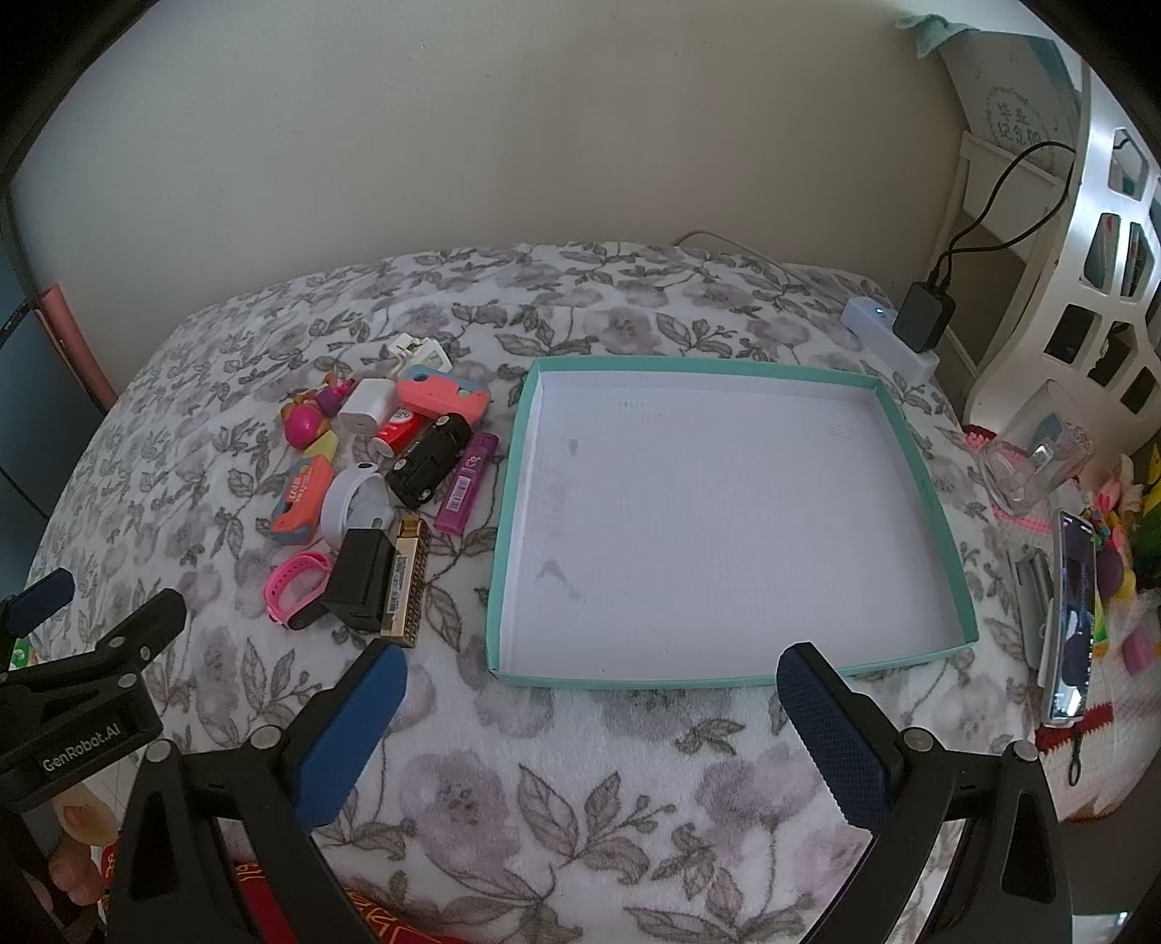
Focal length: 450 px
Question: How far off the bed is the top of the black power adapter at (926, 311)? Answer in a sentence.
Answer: The top of the black power adapter at (926, 311) is 9.4cm above the bed.

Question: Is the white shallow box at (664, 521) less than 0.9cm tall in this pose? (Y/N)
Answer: N.

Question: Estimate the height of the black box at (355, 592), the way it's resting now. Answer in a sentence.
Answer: In this pose, the height of the black box at (355, 592) is 4.0cm.

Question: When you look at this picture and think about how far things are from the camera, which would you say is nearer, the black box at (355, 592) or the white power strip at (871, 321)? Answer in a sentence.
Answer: Comparing how far the black box at (355, 592) and the white power strip at (871, 321) are from the camera, the nearer is the black box.

